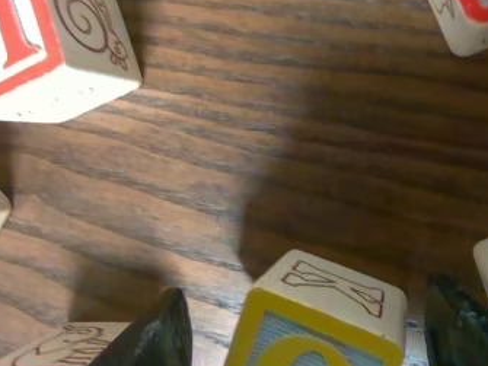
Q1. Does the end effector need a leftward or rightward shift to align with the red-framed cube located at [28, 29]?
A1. left

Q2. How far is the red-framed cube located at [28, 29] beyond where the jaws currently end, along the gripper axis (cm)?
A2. 2.6 centimeters

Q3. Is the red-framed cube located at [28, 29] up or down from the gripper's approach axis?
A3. up

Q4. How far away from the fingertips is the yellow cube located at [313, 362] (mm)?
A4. 13 millimeters

